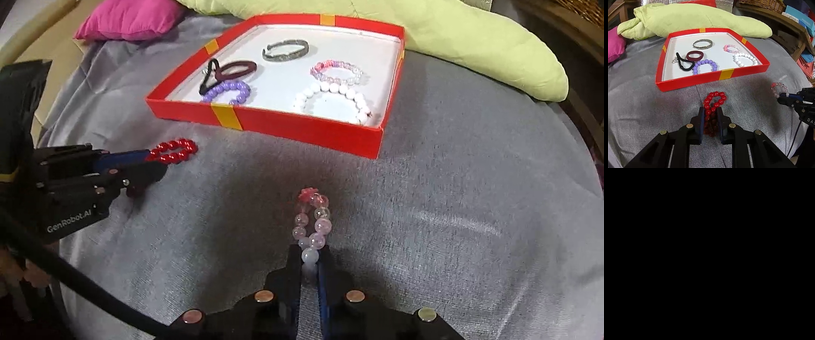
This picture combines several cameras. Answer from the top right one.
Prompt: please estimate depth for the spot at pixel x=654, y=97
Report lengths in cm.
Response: 14.1 centimeters

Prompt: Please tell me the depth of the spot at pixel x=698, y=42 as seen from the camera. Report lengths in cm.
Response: 27.1 centimeters

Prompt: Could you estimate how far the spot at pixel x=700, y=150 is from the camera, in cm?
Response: 9.4 centimeters

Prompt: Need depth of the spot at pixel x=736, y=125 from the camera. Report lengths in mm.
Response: 78 millimeters

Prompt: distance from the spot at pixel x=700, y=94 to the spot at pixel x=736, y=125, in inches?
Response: 3.6 inches

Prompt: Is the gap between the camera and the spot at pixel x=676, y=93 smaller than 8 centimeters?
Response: no

